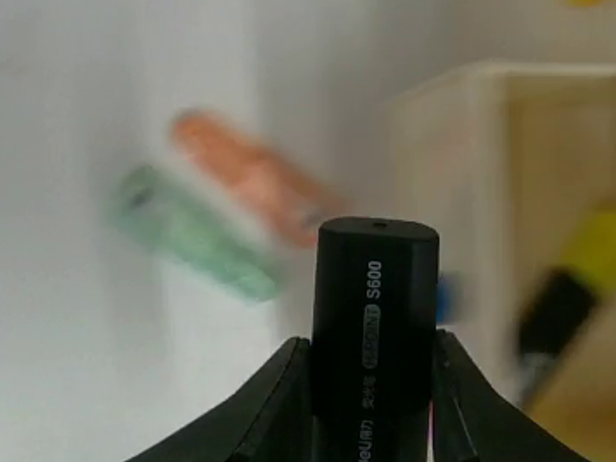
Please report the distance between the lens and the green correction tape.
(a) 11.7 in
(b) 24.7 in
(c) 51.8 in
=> a
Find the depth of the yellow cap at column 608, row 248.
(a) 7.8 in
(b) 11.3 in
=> b
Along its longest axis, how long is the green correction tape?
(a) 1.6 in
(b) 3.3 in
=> b
